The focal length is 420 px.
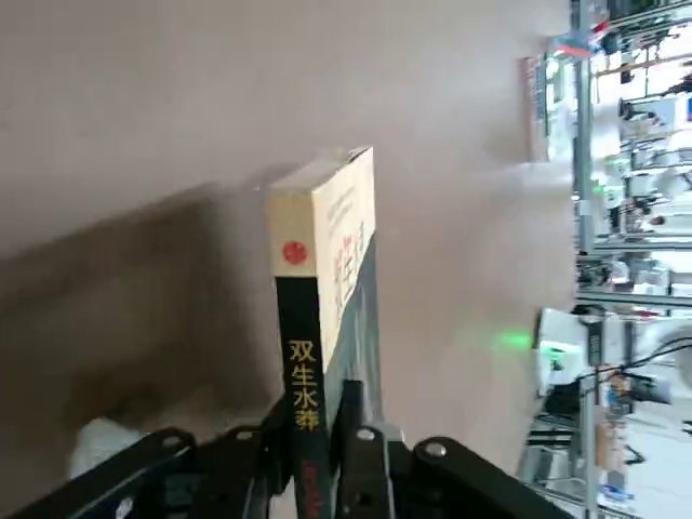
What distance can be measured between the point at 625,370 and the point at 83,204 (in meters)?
1.132

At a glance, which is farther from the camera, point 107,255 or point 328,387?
point 107,255

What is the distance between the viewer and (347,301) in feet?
0.436

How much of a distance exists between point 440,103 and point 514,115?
38.2cm

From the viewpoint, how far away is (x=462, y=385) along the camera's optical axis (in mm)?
639

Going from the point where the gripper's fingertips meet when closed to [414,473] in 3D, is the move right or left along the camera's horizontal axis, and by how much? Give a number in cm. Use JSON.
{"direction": "right", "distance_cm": 2.5}

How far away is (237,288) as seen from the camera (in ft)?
0.906

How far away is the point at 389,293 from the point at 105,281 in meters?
0.292

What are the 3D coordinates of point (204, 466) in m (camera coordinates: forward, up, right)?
(0.102, -0.049, -0.035)

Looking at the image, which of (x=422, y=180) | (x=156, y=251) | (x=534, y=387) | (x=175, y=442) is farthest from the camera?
(x=534, y=387)

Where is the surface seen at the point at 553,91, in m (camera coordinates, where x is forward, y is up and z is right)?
(0.960, 0.402, 0.473)

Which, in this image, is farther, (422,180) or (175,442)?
(422,180)

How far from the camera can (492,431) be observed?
785mm

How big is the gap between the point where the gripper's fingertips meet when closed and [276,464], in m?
0.051

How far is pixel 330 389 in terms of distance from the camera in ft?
0.368

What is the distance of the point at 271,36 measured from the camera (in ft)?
0.967

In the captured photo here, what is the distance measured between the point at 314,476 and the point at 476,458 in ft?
0.143

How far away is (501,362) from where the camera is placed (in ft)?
2.668

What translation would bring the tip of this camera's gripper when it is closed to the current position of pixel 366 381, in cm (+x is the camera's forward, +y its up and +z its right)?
(2.2, 0.2, 1.6)

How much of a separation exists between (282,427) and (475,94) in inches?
25.81

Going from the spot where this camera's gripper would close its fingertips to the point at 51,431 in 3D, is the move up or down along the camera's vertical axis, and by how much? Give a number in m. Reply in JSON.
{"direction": "down", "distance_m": 0.025}

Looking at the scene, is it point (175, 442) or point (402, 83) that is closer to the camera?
point (175, 442)

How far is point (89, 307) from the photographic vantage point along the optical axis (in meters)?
0.202

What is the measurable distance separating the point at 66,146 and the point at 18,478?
14.8cm

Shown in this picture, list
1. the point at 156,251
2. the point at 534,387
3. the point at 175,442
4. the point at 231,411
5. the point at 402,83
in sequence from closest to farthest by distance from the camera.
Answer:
the point at 175,442, the point at 156,251, the point at 231,411, the point at 402,83, the point at 534,387

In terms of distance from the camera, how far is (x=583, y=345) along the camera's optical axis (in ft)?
3.337

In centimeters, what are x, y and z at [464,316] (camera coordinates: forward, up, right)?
(63.9, -7.7, 17.7)
